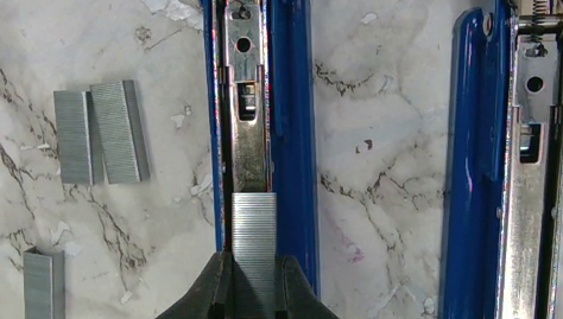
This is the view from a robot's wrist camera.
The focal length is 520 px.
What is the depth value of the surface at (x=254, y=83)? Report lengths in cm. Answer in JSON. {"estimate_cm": 14.8}
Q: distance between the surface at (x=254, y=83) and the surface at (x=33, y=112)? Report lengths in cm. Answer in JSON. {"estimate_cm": 9.2}
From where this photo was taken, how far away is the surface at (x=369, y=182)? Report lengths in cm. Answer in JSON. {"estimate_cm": 17.3}
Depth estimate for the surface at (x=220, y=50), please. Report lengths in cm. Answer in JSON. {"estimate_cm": 14.8}
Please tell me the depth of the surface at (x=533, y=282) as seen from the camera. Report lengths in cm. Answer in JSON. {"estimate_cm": 14.3}
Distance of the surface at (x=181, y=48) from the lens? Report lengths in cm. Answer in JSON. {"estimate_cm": 17.6}
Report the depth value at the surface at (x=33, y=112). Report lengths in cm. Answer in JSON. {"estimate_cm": 18.8}
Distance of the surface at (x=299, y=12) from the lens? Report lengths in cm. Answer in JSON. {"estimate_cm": 15.9}
